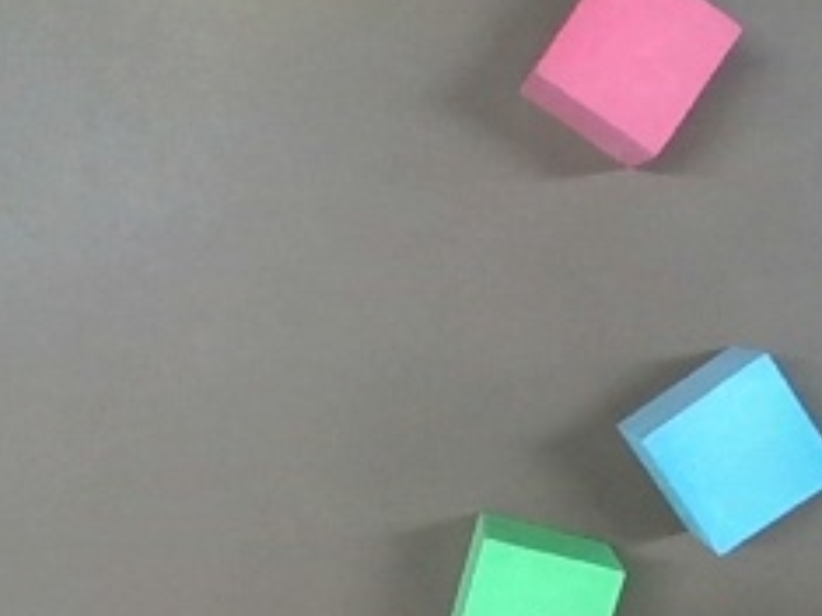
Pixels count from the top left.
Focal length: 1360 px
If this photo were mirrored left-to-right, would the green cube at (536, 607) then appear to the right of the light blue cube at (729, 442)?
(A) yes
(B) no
(A)
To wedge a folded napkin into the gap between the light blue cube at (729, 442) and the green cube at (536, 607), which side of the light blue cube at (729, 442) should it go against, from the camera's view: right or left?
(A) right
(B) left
(B)
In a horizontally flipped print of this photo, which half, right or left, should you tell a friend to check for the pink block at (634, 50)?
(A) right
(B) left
(B)
